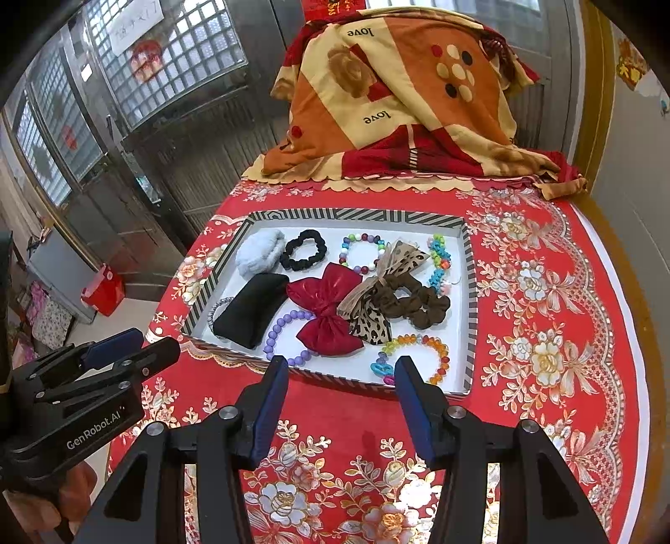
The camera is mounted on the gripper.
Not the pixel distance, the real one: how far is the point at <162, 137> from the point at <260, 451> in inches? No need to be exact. 45
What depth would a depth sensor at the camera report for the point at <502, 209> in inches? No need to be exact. 14
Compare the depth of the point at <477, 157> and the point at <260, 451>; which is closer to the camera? point at <260, 451>
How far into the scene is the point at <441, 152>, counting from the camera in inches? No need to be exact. 17
